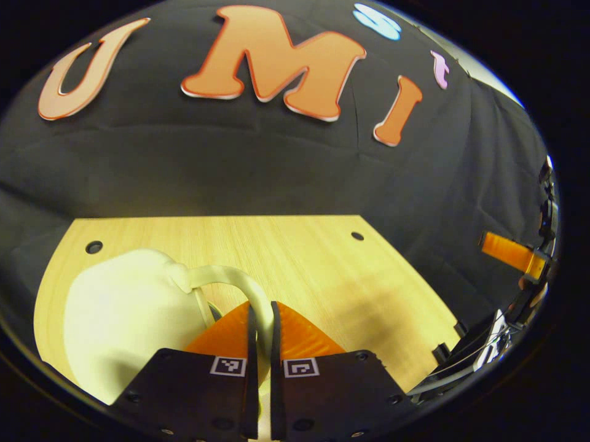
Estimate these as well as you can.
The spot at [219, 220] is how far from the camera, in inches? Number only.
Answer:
23
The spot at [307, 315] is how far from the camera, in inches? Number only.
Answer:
16
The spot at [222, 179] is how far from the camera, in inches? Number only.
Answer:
18
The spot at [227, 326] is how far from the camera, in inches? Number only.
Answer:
4
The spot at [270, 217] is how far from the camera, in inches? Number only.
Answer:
27
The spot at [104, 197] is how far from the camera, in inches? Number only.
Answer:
13
